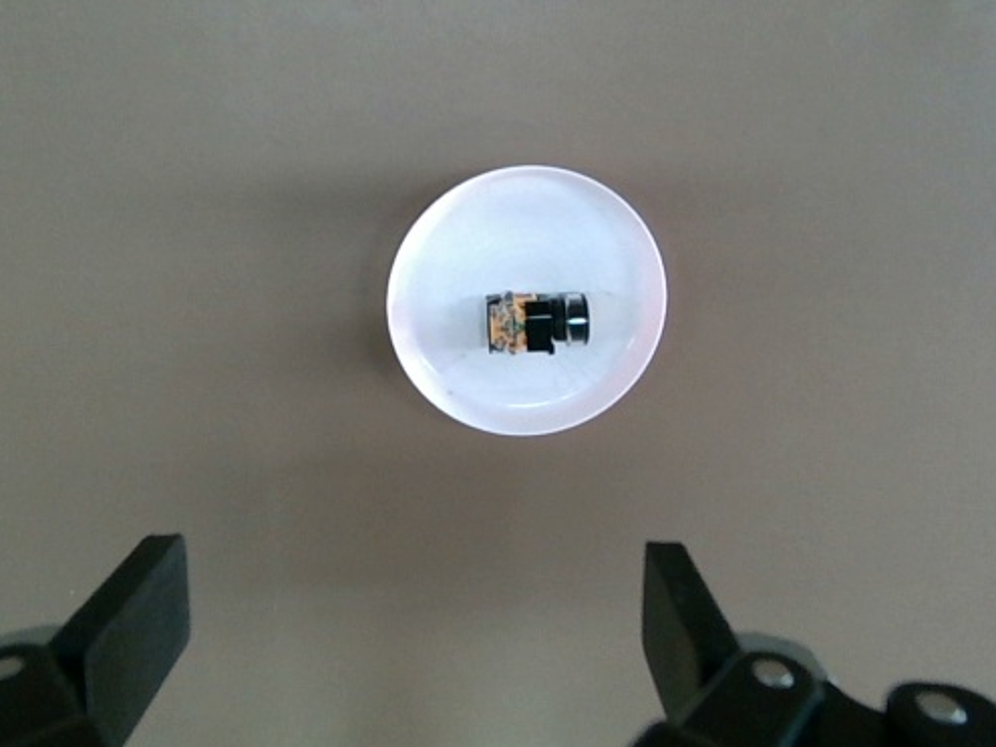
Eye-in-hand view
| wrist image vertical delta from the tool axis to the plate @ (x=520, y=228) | Up: 5 centimeters. |
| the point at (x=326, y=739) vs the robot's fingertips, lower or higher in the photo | Lower. |
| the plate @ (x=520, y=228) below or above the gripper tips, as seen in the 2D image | Above. |
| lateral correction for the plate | Right: 4 centimeters. |
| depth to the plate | 52 centimeters. |
